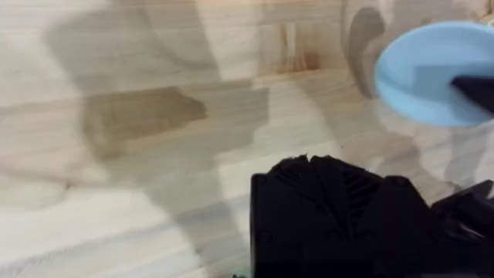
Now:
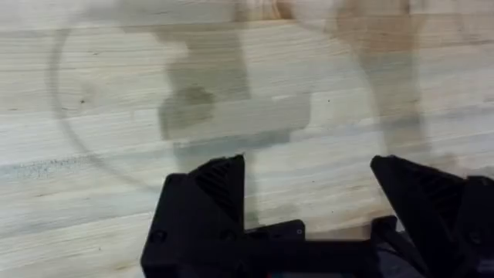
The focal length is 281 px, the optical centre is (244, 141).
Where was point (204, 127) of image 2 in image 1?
[216, 191]
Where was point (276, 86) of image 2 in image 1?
[295, 140]
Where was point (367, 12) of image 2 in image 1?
hidden
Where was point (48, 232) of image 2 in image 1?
out of view
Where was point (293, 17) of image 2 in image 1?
[319, 67]
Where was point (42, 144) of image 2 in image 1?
[9, 244]
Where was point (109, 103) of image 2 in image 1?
[104, 184]
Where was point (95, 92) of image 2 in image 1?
[84, 173]
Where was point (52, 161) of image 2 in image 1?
[25, 261]
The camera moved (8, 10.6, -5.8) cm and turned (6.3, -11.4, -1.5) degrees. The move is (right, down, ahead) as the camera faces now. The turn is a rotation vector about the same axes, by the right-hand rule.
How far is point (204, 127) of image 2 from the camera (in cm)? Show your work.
Same point in image 1: (216, 191)
Lens distortion: small
Corrected for the turn = (216, 191) rotated by (-6.3, 11.4, 1.5) degrees = (270, 224)
Parallax in y = 224 - 127 = 97 px
Pixels from centre = 224 - 141 = 83 px
Depth = (focal length * move down - pixels from centre * move ahead) / parallax = (281 * 10.6 - 83 * (-5.8)) / 97 = (2978.6 - (-481.4)) / 97 = 3460 / 97 = 35.7 cm
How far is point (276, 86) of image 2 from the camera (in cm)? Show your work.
Same point in image 1: (295, 140)
Lens distortion: small
Corrected for the turn = (295, 140) rotated by (-6.3, 11.4, 1.5) degrees = (356, 174)
Parallax in y = 174 - 86 = 88 px
Pixels from centre = 174 - 141 = 33 px
Depth = (focal length * move down - pixels from centre * move ahead) / parallax = (281 * 10.6 - 33 * (-5.8)) / 88 = (2978.6 - (-191.4)) / 88 = 3170 / 88 = 36.0 cm
